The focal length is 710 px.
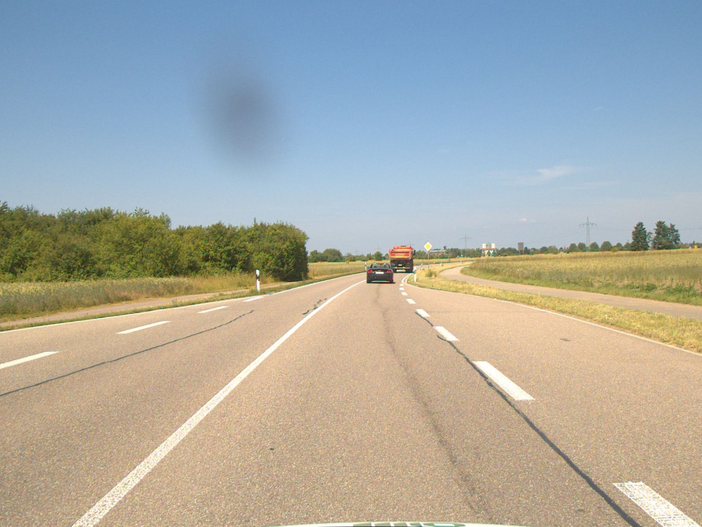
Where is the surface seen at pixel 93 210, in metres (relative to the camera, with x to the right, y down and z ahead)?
(-27.85, -5.46, 77.60)

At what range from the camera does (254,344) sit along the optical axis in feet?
42.6

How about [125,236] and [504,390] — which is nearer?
[504,390]

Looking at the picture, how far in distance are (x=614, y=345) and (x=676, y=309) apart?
9.90m

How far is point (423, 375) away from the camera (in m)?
9.53

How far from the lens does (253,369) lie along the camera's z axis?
10071mm

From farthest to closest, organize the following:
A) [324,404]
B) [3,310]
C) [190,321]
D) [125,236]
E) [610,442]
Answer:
[125,236] > [3,310] > [190,321] > [324,404] > [610,442]

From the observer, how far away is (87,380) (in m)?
9.13

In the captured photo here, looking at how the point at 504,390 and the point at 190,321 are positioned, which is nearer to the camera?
the point at 504,390

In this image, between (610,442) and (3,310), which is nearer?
(610,442)

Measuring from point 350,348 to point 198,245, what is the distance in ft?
171

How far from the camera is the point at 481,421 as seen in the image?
22.4ft

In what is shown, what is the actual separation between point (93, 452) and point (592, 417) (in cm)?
471

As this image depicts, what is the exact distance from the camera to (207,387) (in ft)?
28.4

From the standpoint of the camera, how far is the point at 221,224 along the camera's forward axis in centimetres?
6435

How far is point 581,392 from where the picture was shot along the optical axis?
27.4 ft

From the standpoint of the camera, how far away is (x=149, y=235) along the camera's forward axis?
5754cm

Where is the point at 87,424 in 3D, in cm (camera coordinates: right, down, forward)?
(-247, 143, 672)

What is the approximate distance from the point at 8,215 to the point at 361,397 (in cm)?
6659

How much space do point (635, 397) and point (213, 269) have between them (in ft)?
183

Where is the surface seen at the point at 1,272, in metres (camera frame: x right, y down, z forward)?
(-26.01, 0.62, 53.51)

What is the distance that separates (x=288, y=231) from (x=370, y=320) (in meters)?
56.3

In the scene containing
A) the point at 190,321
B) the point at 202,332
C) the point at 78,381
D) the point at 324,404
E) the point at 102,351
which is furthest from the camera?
the point at 190,321
